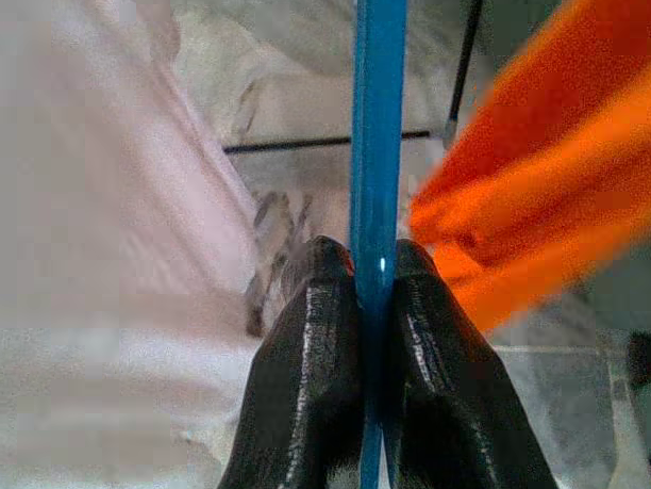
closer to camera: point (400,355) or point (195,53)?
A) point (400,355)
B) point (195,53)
A
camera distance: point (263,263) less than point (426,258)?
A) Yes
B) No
B
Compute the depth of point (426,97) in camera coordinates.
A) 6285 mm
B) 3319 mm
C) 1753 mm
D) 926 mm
D
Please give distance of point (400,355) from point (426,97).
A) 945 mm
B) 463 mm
A
